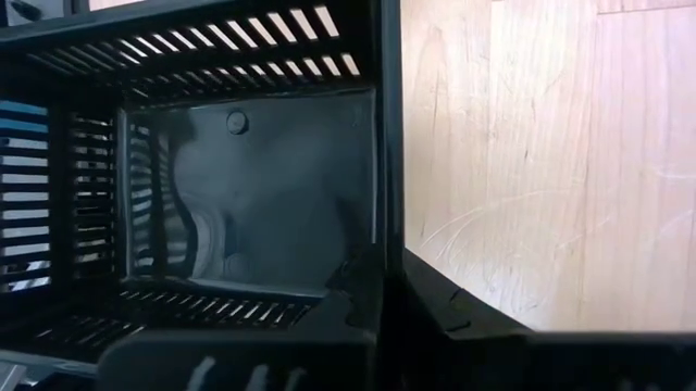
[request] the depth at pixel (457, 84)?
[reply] I'd estimate 18 cm.
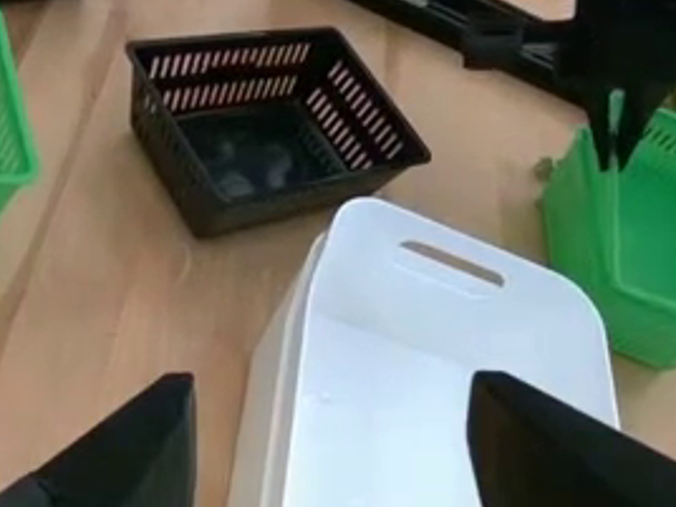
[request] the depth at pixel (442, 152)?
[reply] I'd estimate 58 cm.
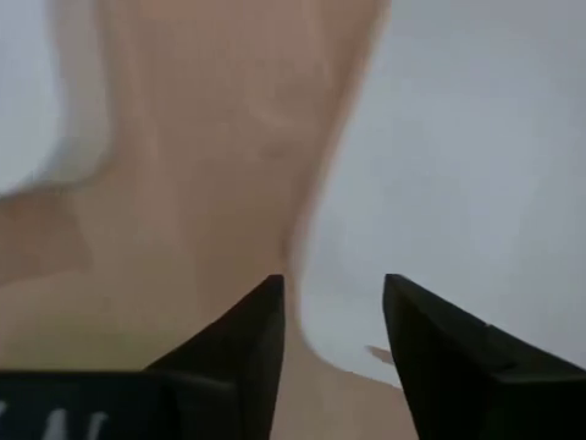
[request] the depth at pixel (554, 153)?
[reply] I'd estimate 23 cm.
